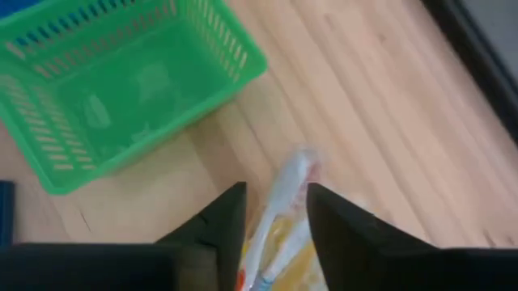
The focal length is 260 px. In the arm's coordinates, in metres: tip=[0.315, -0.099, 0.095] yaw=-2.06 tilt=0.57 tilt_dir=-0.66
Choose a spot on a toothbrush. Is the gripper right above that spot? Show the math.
Toothbrush: pixel (285, 200)
Where the gripper would land: (256, 195)
Error right in the picture ≈ 0.023 m
Error up in the picture ≈ -0.003 m
Picture right, in the arm's axes = (cos(yaw), sin(yaw)) = (cos(-2.06), sin(-2.06)) = (-0.470, -0.883)
Picture up, in the arm's axes = (-sin(yaw), cos(yaw)) = (0.883, -0.470)
Move = error right × picture right + error up × picture up = 0.023 × (-0.470, -0.883) + (-0.003) × (0.883, -0.470) = (-0.013, -0.019) m
Target = tip + move = (0.315, -0.099) + (-0.013, -0.019) = (0.302, -0.118) m
Length of the move = √((-0.013)² + (-0.019)²) = 0.023 m
Lined up (within 0.02 m)? 0.023 ≥ 0.02, so no
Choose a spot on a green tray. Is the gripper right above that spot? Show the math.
Green tray: pixel (121, 67)
Where the gripper would land: (256, 195)
Error right in the picture ≈ -0.112 m
Error up in the picture ≈ 0.104 m
Picture right, in the arm's axes = (cos(yaw), sin(yaw)) = (cos(-2.06), sin(-2.06)) = (-0.470, -0.883)
Picture up, in the arm's axes = (-sin(yaw), cos(yaw)) = (0.883, -0.470)
Move = error right × picture right + error up × picture up = -0.112 × (-0.470, -0.883) + 0.104 × (0.883, -0.470) = (0.144, 0.050) m
Target = tip + move = (0.315, -0.099) + (0.144, 0.050) = (0.459, -0.049) m
Length of the move = √(0.144² + 0.050²) = 0.152 m
Lined up (within 0.02 m)? 0.152 ≥ 0.02, so no
